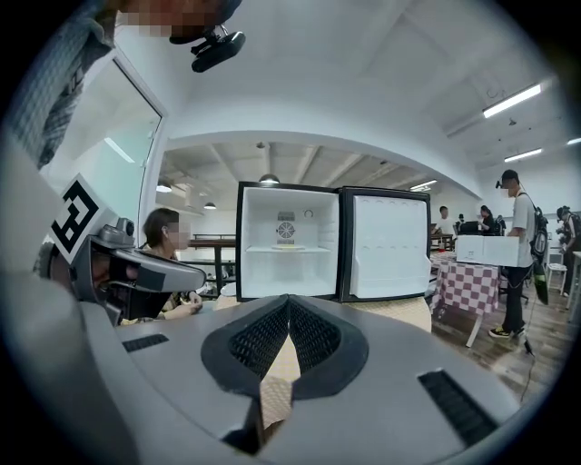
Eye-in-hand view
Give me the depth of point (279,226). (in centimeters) roughly 71.0 cm
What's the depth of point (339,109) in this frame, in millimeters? roughly 1382 mm
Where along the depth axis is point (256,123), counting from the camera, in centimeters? roughly 125.4 cm
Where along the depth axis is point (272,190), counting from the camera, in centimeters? roughly 50.5 cm
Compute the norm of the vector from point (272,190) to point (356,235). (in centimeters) roughly 35.7 cm
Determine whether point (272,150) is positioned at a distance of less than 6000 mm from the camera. yes
